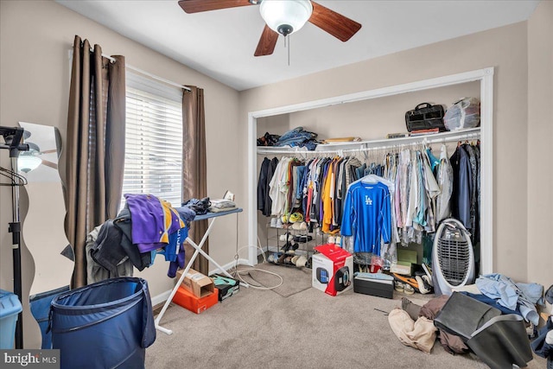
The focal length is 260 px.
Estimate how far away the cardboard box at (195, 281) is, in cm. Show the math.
Edge pixels: (177, 272), (213, 290)
True size ≈ 40.6 cm
Size in pixels = √((213 − 177)² + (290 − 272)²) = 40 px
Depth = focal length × true size ÷ size in pixels = 260 × 40.6 ÷ 40 = 263.9 cm
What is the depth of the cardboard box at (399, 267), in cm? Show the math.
Edge pixels: (389, 266), (412, 269)
True size ≈ 26.9 cm
Size in pixels = √((412 − 389)² + (269 − 266)²) = 23 px
Depth = focal length × true size ÷ size in pixels = 260 × 26.9 ÷ 23 = 304.1 cm
